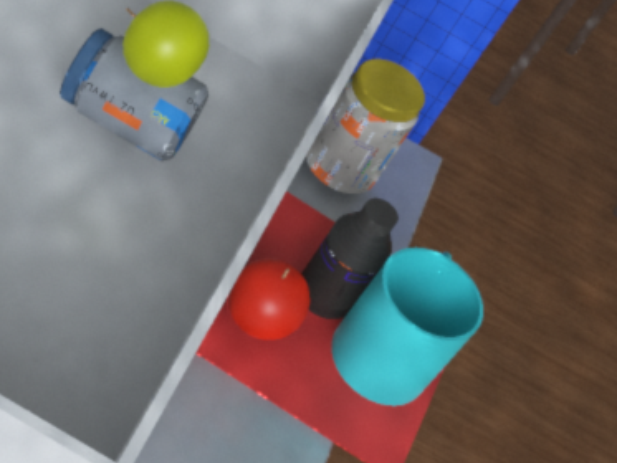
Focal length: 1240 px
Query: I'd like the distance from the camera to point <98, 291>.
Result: 99.4 centimeters
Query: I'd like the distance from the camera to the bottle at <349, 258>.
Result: 101.7 centimeters
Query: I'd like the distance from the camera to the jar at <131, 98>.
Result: 105.3 centimeters
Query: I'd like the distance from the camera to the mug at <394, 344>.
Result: 98.9 centimeters
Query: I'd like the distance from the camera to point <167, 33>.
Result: 99.7 centimeters
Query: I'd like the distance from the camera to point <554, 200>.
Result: 276.4 centimeters
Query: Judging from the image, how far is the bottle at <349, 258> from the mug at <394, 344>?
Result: 8.1 centimeters
